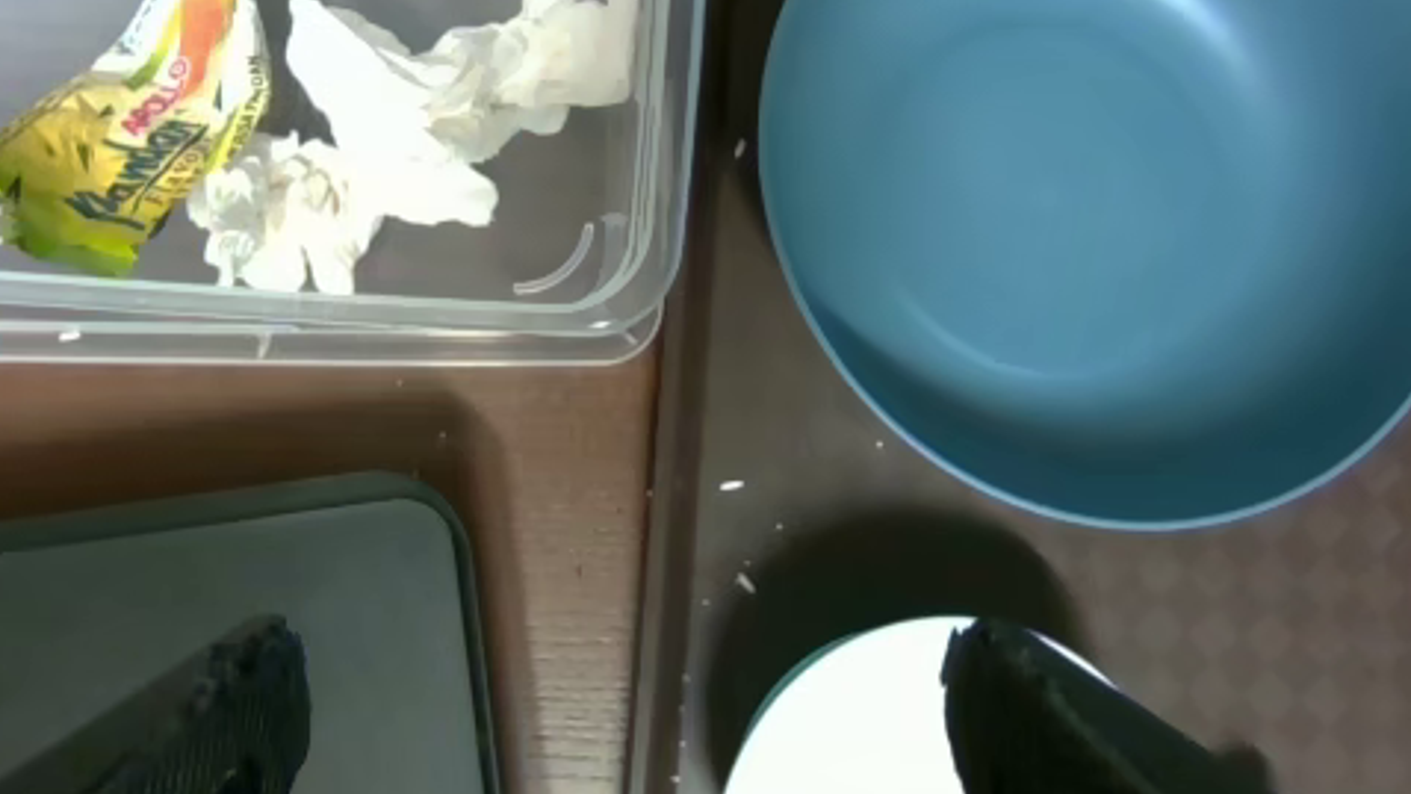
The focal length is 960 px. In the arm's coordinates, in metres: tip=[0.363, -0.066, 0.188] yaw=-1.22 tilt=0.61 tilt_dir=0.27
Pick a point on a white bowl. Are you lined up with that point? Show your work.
White bowl: at (872, 742)
Spot straight below the gripper: (579, 536)
Error right in the image ≈ 0.086 m
Error up in the image ≈ -0.057 m
Image right, in the arm's axes = (cos(yaw), sin(yaw)) = (cos(-1.22), sin(-1.22)) = (0.344, -0.939)
Image up, in the arm's axes = (-sin(yaw), cos(yaw)) = (0.939, 0.344)
Move = error right * image right + error up * image up = 0.086 * (0.344, -0.939) + (-0.057) * (0.939, 0.344) = (-0.024, -0.100) m
Target = tip + move = (0.363, -0.066) + (-0.024, -0.100) = (0.339, -0.166) m
Length of the move = sqrt((-0.024)^2 + (-0.100)^2) = 0.103 m
Lined up (within 0.02 m)? 0.103 >= 0.02, so no
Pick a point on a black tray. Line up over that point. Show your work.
Black tray: at (60, 665)
Spot straight below the gripper: (579, 536)
Error right in the image ≈ -0.150 m
Error up in the image ≈ -0.039 m
Image right, in the arm's axes = (cos(yaw), sin(yaw)) = (cos(-1.22), sin(-1.22)) = (0.344, -0.939)
Image up, in the arm's axes = (-sin(yaw), cos(yaw)) = (0.939, 0.344)
Move = error right * image right + error up * image up = -0.150 * (0.344, -0.939) + (-0.039) * (0.939, 0.344) = (-0.088, 0.127) m
Target = tip + move = (0.363, -0.066) + (-0.088, 0.127) = (0.275, 0.061) m
Length of the move = sqrt((-0.088)^2 + 0.127^2) = 0.155 m
Lined up to begin with (within 0.02 m)? 0.155 >= 0.02, so no
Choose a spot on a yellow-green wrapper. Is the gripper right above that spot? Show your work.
Yellow-green wrapper: at (116, 78)
Spot straight below the gripper: (579, 536)
Error right in the image ≈ -0.131 m
Error up in the image ≈ 0.125 m
Image right, in the arm's axes = (cos(yaw), sin(yaw)) = (cos(-1.22), sin(-1.22)) = (0.344, -0.939)
Image up, in the arm's axes = (-sin(yaw), cos(yaw)) = (0.939, 0.344)
Move = error right * image right + error up * image up = -0.131 * (0.344, -0.939) + 0.125 * (0.939, 0.344) = (0.072, 0.166) m
Target = tip + move = (0.363, -0.066) + (0.072, 0.166) = (0.435, 0.100) m
Length of the move = sqrt(0.072^2 + 0.166^2) = 0.181 m
Lined up (within 0.02 m)? 0.181 >= 0.02, so no
